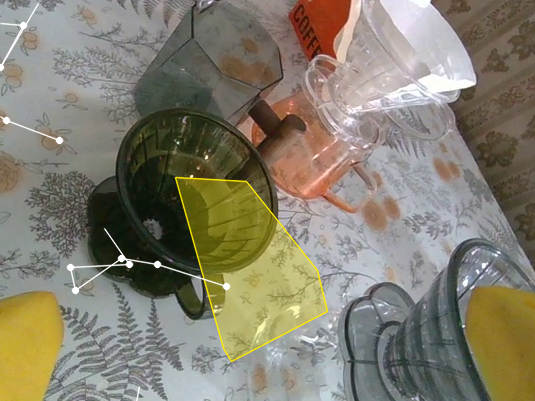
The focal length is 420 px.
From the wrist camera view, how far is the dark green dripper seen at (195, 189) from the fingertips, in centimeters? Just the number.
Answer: 20.6
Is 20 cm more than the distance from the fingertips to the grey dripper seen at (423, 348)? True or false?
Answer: True
